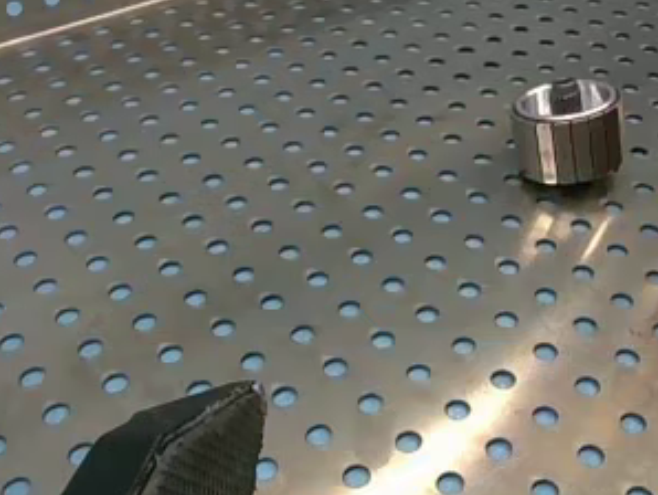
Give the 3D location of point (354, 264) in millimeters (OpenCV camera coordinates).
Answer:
(9, 6, 288)

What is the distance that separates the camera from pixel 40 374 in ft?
0.87

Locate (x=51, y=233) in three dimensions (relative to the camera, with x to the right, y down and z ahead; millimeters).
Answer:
(-90, -4, 309)

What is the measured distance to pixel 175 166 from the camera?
1.095ft

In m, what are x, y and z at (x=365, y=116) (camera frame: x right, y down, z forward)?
(0.016, -0.052, 0.355)

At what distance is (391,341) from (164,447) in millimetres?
184

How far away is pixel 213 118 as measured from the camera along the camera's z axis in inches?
14.07

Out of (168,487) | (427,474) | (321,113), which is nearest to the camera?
(168,487)

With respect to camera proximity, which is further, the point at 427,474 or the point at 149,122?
the point at 149,122

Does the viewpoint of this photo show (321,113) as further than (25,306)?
Yes

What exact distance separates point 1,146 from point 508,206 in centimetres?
19.1

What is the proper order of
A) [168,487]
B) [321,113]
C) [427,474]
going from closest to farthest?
[168,487], [427,474], [321,113]

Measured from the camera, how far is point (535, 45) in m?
0.39

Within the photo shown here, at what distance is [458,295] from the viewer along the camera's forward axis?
0.898ft

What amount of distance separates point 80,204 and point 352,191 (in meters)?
0.09

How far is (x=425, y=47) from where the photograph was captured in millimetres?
392

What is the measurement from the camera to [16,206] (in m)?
0.32

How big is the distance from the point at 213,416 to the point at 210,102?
28.6 cm

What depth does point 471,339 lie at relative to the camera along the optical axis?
0.26 metres

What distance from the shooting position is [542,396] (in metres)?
0.24

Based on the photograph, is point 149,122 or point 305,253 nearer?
point 305,253

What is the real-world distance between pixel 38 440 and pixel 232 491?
6.44 inches

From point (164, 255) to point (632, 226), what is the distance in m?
0.16
